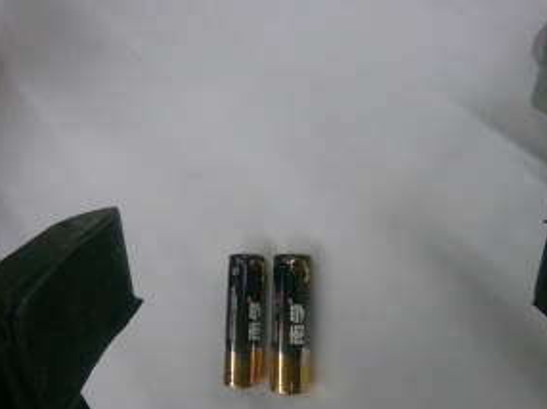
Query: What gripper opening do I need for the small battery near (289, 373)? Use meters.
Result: Around 0.013 meters across.
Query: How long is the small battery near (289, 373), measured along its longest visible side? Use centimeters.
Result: My estimate is 4.9 centimeters.
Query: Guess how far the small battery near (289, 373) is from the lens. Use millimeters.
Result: 145 millimeters, roughly.
